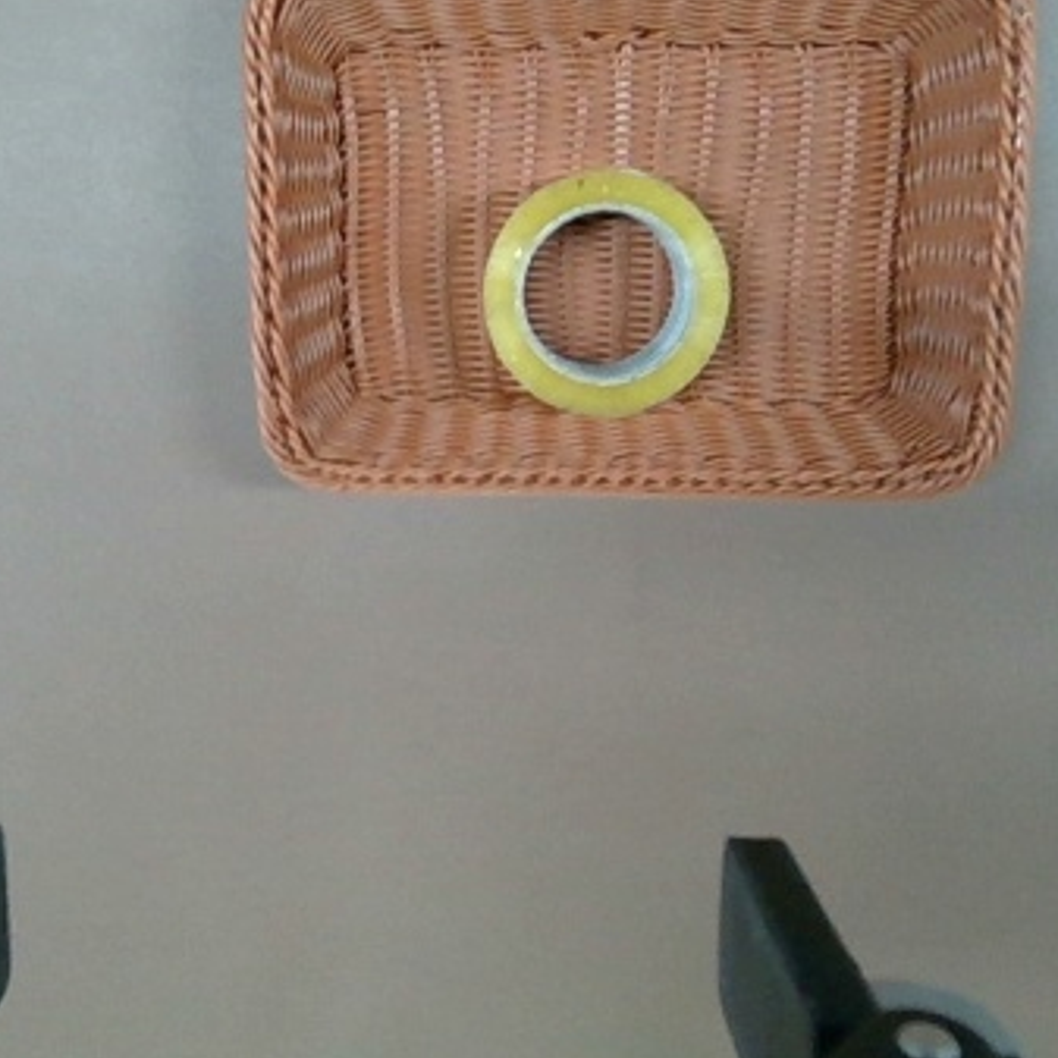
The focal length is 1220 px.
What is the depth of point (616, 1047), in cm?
69.0
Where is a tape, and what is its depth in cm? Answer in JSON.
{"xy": [604, 390], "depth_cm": 58.7}
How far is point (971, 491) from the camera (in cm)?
62.4
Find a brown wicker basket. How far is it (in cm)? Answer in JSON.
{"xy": [833, 92], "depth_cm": 58.5}
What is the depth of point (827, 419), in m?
0.608
